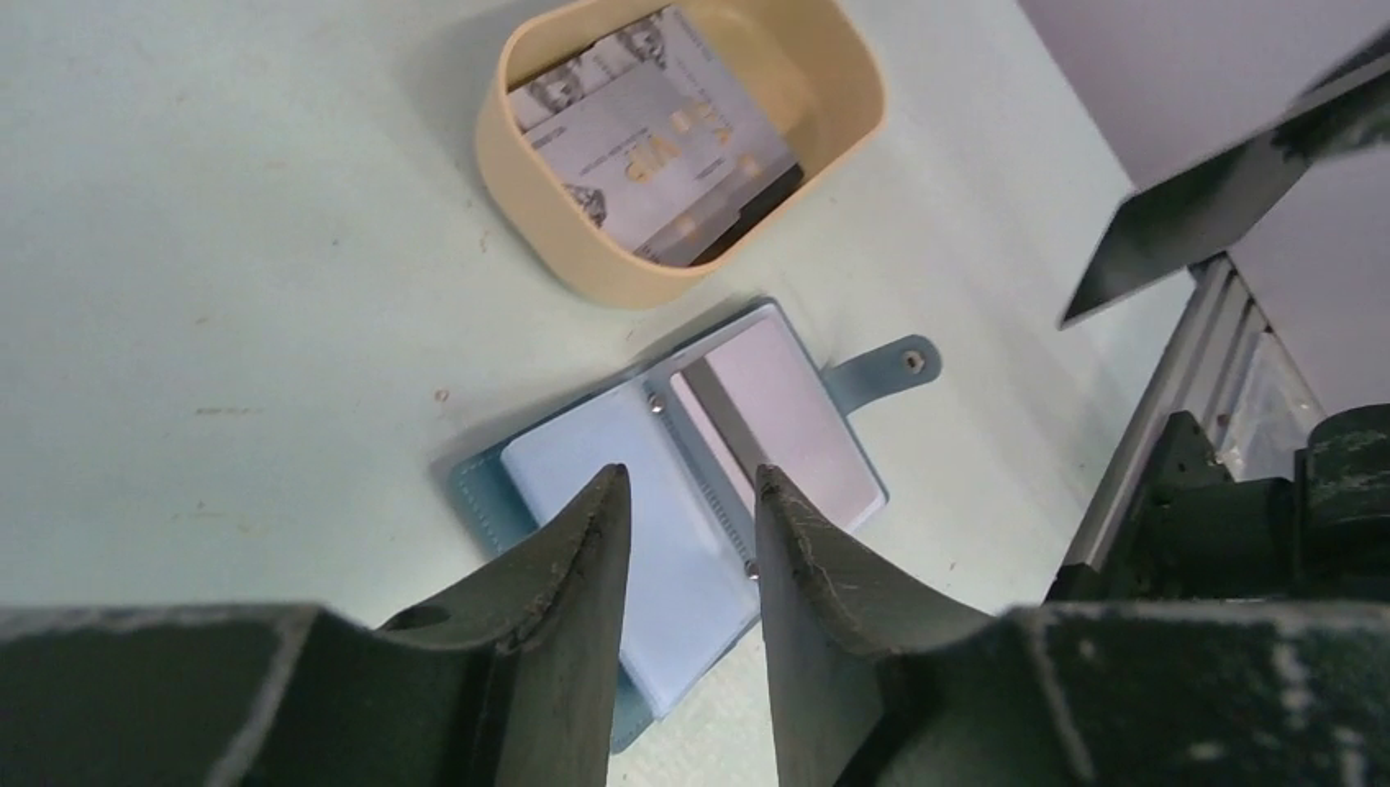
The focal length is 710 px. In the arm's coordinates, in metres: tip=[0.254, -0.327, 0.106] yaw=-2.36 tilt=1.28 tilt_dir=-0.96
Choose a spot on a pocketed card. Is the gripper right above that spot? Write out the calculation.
Pocketed card: pixel (635, 159)
Spot straight below the gripper: (540, 540)
Error right in the picture ≈ 0.015 m
Error up in the picture ≈ 0.137 m
Picture right, in the arm's axes = (cos(yaw), sin(yaw)) = (cos(-2.36), sin(-2.36)) = (-0.710, -0.704)
Picture up, in the arm's axes = (-sin(yaw), cos(yaw)) = (0.704, -0.710)
Move = error right × picture right + error up × picture up = 0.015 × (-0.710, -0.704) + 0.137 × (0.704, -0.710) = (0.086, -0.108) m
New position = tip + move = (0.254, -0.327) + (0.086, -0.108) = (0.340, -0.435) m
Length of the move = √(0.086² + (-0.108)²) = 0.138 m
Lined up (within 0.02 m)? 0.138 ≥ 0.02, so no
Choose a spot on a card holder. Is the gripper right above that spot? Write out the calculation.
Card holder: pixel (640, 425)
Spot straight below the gripper: (540, 540)
Error right in the picture ≈ 0.030 m
Error up in the picture ≈ 0.041 m
Picture right, in the arm's axes = (cos(yaw), sin(yaw)) = (cos(-2.36), sin(-2.36)) = (-0.710, -0.704)
Picture up, in the arm's axes = (-sin(yaw), cos(yaw)) = (0.704, -0.710)
Move = error right × picture right + error up × picture up = 0.030 × (-0.710, -0.704) + 0.041 × (0.704, -0.710) = (0.008, -0.050) m
New position = tip + move = (0.254, -0.327) + (0.008, -0.050) = (0.262, -0.377) m
Length of the move = √(0.008² + (-0.050)²) = 0.051 m
Lined up (within 0.02 m)? 0.051 ≥ 0.02, so no
